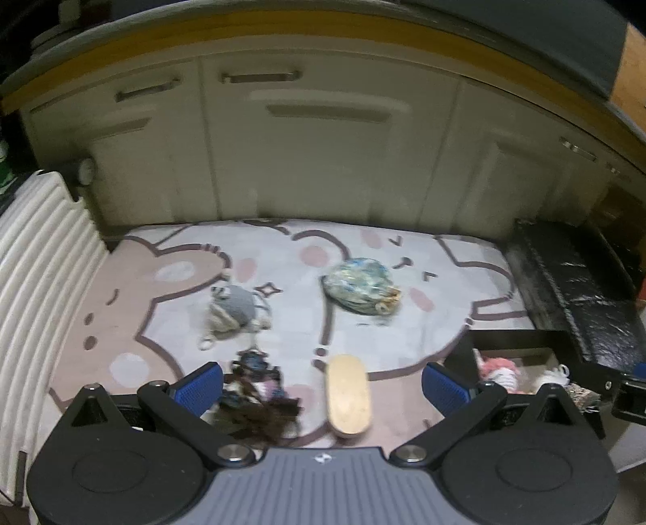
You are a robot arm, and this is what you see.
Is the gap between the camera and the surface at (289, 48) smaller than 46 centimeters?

yes

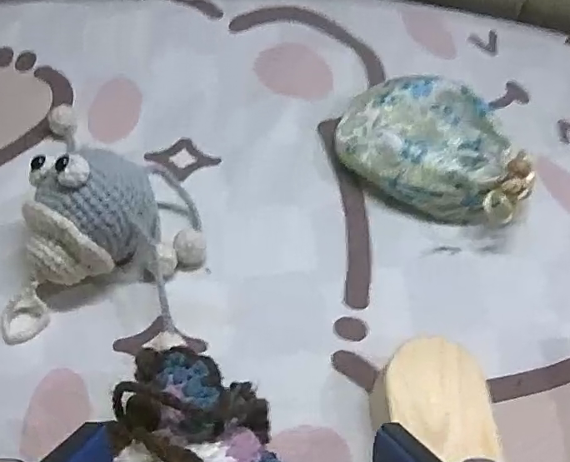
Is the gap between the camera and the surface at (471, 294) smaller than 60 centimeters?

yes

